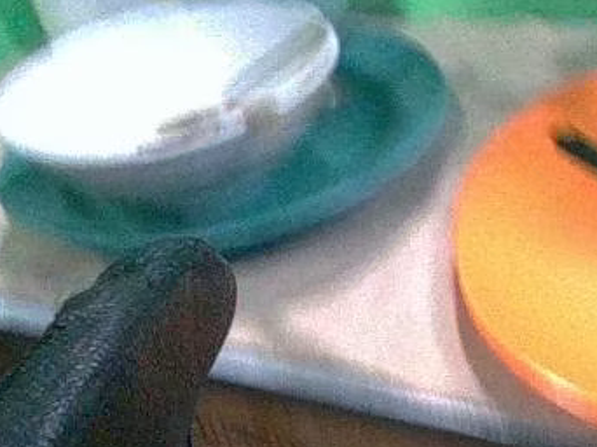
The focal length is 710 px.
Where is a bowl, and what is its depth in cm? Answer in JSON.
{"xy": [157, 102], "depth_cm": 35.6}
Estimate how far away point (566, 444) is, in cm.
21.8
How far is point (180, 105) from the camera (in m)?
0.356
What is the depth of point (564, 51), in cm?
43.5
